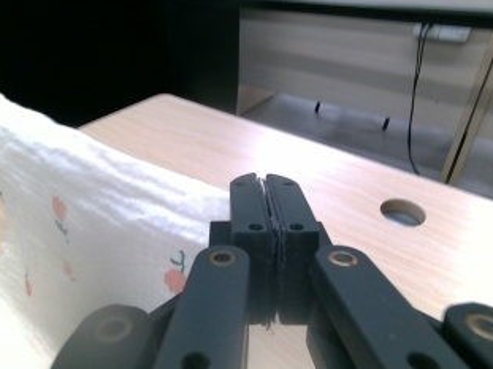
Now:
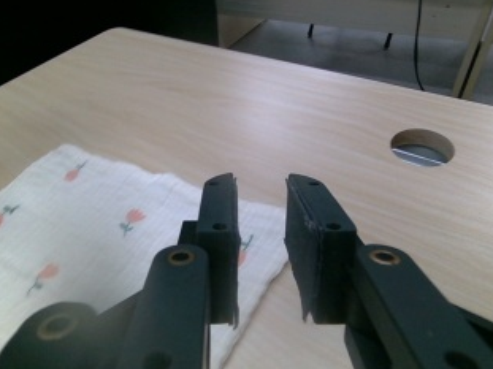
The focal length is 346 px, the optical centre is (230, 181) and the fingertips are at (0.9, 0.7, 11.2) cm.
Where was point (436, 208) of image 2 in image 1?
[410, 255]
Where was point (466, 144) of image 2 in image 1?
[435, 213]
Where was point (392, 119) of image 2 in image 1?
[381, 189]
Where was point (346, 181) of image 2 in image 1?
[345, 230]
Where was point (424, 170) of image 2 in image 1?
[402, 228]
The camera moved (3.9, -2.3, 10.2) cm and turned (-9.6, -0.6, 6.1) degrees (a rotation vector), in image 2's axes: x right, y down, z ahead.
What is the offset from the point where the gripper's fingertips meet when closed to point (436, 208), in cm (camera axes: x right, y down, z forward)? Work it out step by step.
In image 1: (410, 255)
Lens distortion: small
With the camera's turn undone = (410, 255) rotated by (9.6, 0.6, -6.1) degrees = (415, 177)
Parallax in y = 177 - 208 = -31 px
Pixels from centre = 177 - 181 = -4 px
Depth = (focal length * move down - pixels from centre * move ahead) / parallax = (346 * (-2.3) - (-4) * 10.2) / (-31) = (-795.8 - (-40.8)) / (-31) = -755 / (-31) = 24.4 cm
Right of the camera: about 14.7 cm
Down from the camera: about 1.9 cm
Offset = (right, down, depth) - fingertips = (14.7, 1.9, 24.4) - (0.9, 0.7, 11.2) = (13.8, 1.2, 13.2) cm
Between the fingers? no
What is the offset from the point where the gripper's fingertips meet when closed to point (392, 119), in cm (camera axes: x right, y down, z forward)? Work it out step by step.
In image 1: (381, 189)
Lens distortion: small
With the camera's turn undone = (381, 189) rotated by (9.6, 0.6, -6.1) degrees = (384, 114)
Parallax in x = 384 - 392 = -8 px, too small to triangulate
Estimated depth: about 32.5 cm
Right of the camera = (x - centre x) * depth / focal length = (392 - 230) * 32.5 / 346 = 15.2 cm
Down from the camera = (y - centre y) * depth / focal length = (119 - 181) * 32.5 / 346 = -5.8 cm
Offset = (right, down, depth) - fingertips = (15.2, -5.8, 32.5) - (0.9, 0.7, 11.2) = (14.3, -6.5, 21.3) cm
Between the fingers? no
